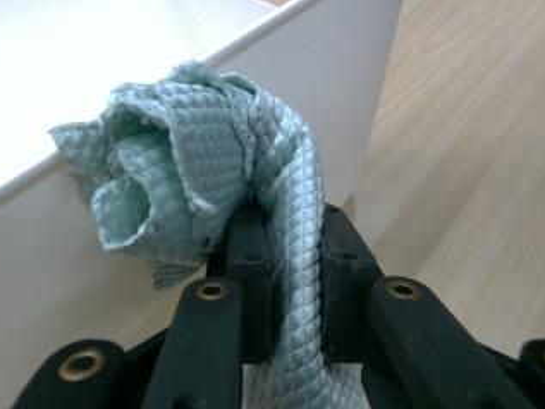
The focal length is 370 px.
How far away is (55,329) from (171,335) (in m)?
0.053

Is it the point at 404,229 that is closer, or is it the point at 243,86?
the point at 243,86

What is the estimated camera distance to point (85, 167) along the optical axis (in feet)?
0.250

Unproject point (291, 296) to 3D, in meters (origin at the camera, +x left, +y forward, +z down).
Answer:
(-0.004, 0.080, 0.020)

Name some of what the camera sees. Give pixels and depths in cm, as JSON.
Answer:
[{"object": "pale green quilted cloth", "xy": [183, 170], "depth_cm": 8.1}]

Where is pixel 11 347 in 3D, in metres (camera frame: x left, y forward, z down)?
(0.062, 0.085, 0.034)

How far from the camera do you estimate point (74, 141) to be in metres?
0.073

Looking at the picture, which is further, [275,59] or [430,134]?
[430,134]

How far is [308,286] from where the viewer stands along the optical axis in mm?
80

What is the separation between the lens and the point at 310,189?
90 mm

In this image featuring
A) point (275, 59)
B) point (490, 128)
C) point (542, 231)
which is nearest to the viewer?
point (275, 59)

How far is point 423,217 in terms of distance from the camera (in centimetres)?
22.3

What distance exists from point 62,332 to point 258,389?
5.4 cm

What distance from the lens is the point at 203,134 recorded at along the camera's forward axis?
0.083 meters

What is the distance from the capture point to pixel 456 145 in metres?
0.252

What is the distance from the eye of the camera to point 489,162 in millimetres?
242

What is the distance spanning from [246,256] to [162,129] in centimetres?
3.4

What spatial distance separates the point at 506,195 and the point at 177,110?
0.218 metres
